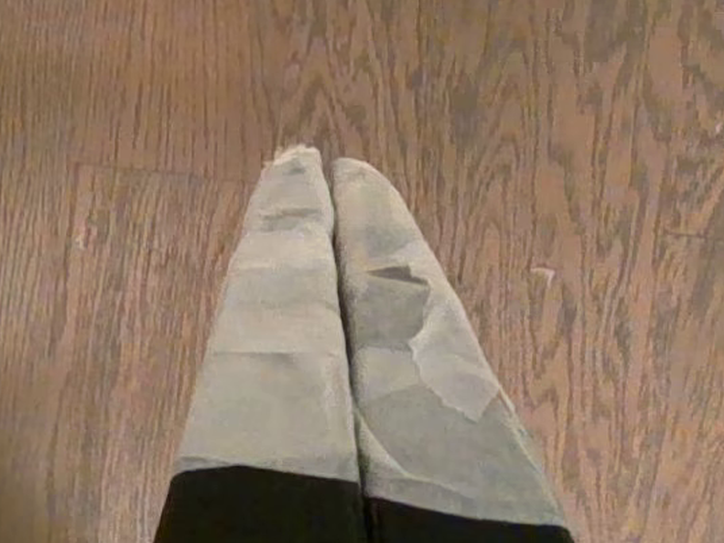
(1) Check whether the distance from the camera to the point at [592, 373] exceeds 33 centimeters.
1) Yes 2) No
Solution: 1
